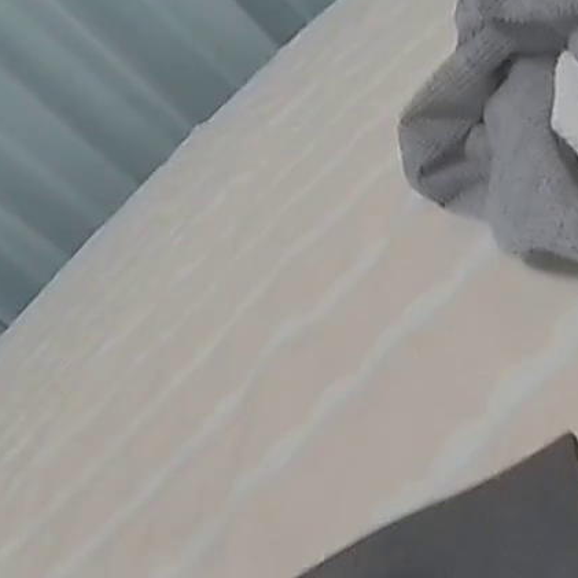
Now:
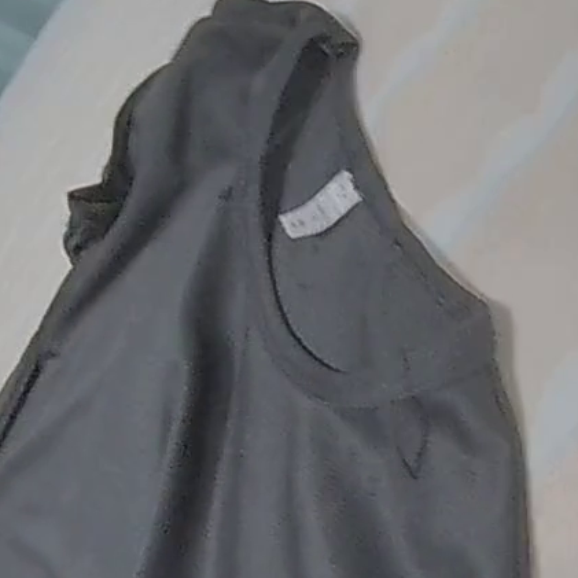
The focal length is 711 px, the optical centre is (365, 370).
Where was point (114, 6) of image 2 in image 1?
[192, 244]
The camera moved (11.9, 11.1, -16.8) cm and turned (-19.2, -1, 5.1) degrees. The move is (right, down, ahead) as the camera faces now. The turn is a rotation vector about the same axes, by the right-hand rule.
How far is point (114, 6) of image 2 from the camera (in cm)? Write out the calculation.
Match in image 1: (192, 244)
Lens distortion: too large to triangulate
Depth ≈ 70.8 cm
